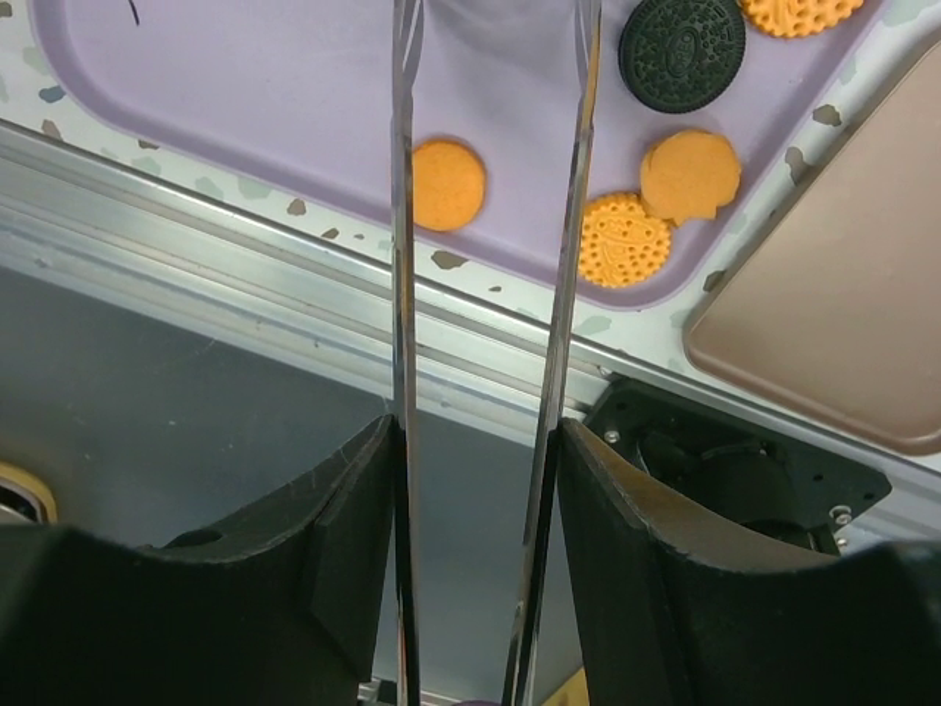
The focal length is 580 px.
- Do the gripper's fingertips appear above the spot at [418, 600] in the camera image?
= yes
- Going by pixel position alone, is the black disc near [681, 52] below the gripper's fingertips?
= no
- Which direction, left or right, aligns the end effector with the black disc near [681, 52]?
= right
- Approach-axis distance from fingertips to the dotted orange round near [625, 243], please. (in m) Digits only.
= 0.134
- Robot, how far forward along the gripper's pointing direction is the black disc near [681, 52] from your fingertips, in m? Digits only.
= 0.147
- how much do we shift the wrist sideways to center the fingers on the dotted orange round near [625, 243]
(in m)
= right: 0.068
